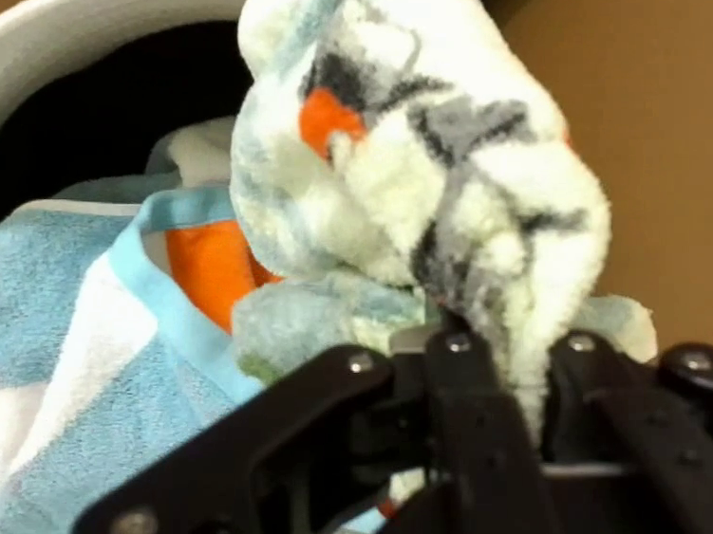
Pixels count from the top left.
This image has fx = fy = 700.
| camera range gap point x=450, y=211 over point x=402, y=529 | 4.6 cm. |
| which farther point x=162, y=185 or point x=475, y=327 | Point x=162, y=185. |
| point x=664, y=392 distance from lens | 10.7 cm. |
| point x=230, y=394 camera depth | 36.8 cm. |
| point x=158, y=391 observed depth | 38.0 cm. |
